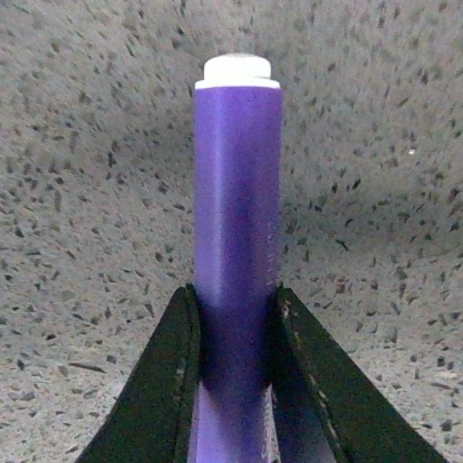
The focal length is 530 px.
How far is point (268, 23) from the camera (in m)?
0.116
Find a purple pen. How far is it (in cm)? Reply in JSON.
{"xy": [236, 102], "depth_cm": 8.9}
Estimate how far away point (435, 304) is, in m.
0.113
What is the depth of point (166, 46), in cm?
11.9
